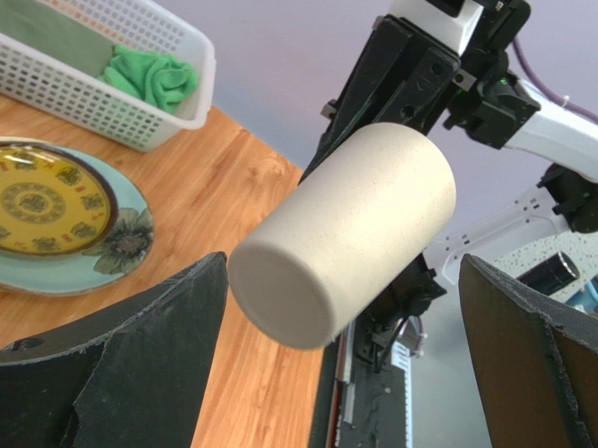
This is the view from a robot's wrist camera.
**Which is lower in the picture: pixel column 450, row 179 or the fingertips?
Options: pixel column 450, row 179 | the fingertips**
the fingertips

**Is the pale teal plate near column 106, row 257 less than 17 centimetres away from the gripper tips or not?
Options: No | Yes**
No

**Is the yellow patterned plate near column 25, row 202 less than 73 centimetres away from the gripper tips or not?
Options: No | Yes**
Yes

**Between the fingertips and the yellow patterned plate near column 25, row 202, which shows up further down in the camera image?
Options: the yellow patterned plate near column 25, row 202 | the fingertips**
the fingertips

